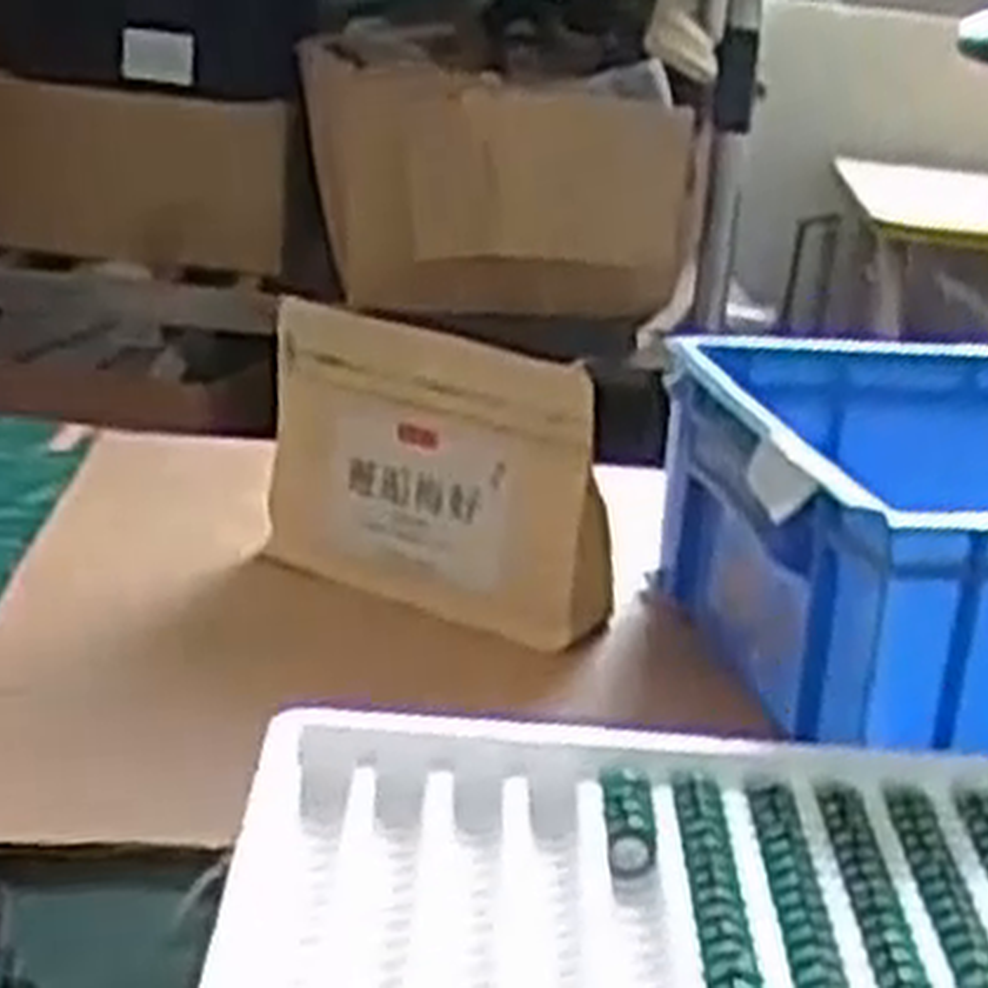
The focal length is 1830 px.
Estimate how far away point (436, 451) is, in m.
0.82
